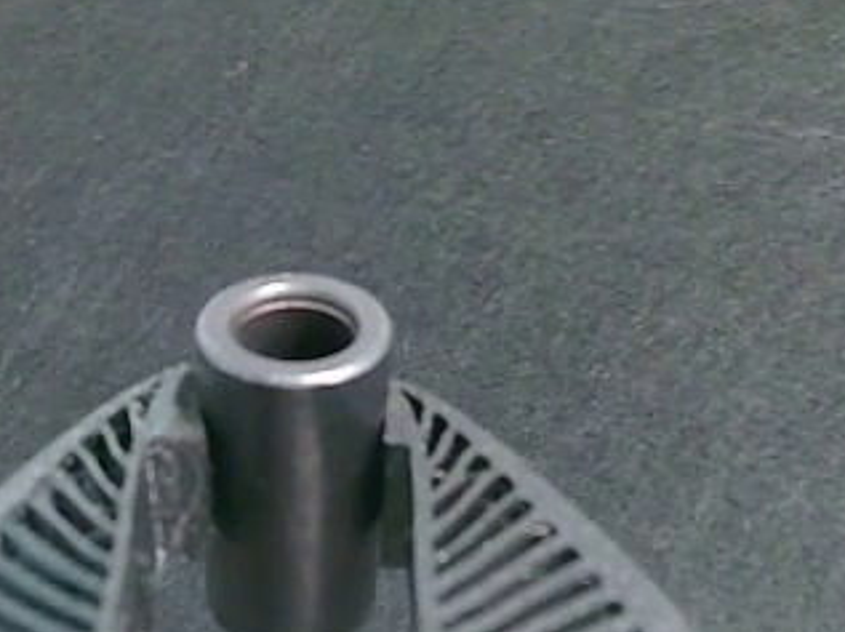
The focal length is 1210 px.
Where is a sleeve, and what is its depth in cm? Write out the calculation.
Location: (294, 492)
Endpoints: (214, 462), (385, 462)
Size in the image = 385 - 214 = 171 px
Physical size ≈ 1.7 cm
Depth = focal length · physical size / size in the image = 1210 · 1.7 / 171 = 12.0 cm
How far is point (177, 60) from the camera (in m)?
0.35
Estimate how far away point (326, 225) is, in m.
0.29
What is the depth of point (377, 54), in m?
0.34
